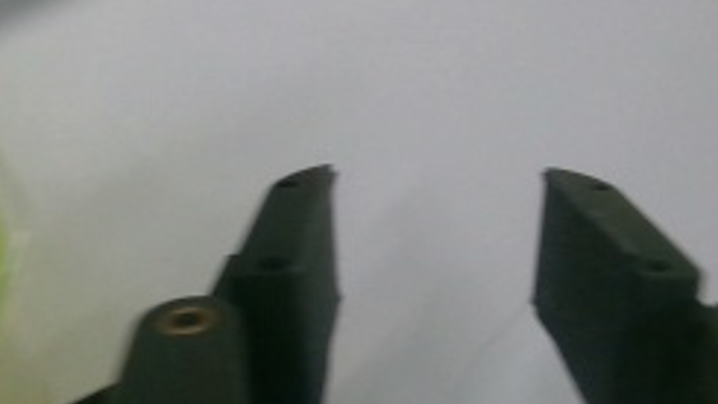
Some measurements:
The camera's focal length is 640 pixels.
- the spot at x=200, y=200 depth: 17 centimetres.
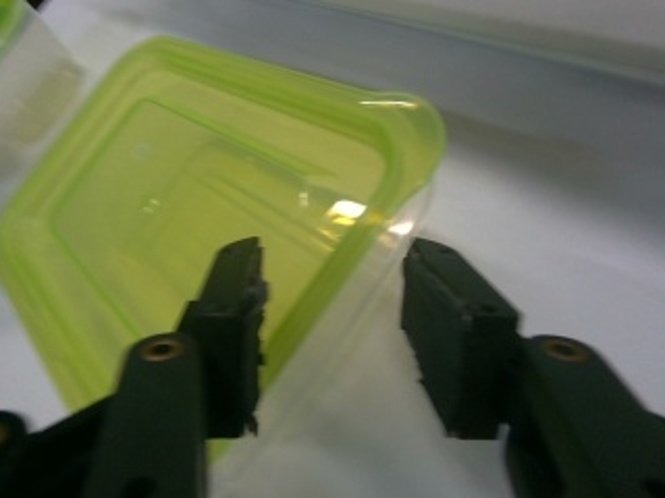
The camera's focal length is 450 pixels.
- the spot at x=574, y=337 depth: 12 centimetres.
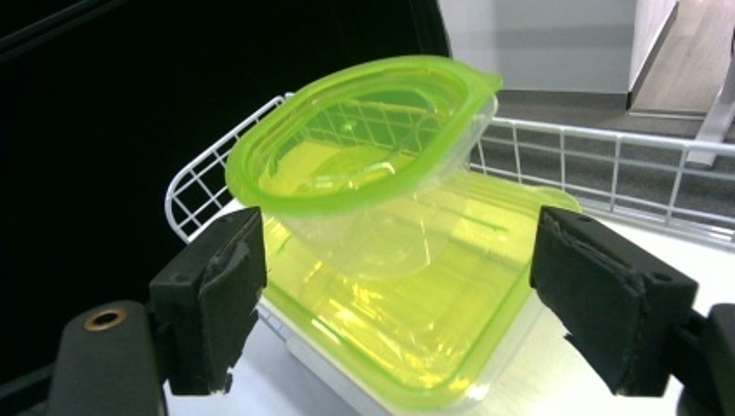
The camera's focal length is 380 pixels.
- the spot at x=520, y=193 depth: 18 centimetres.
